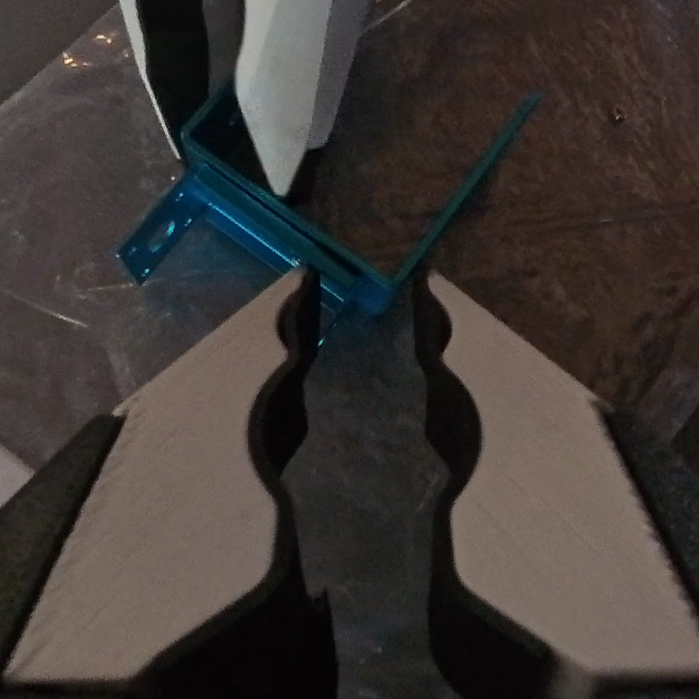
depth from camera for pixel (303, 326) 0.123 meters.
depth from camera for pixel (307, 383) 0.161 meters.
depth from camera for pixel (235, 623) 0.068 meters.
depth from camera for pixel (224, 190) 0.148 meters.
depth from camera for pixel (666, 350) 0.170 meters.
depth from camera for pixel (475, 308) 0.117 meters.
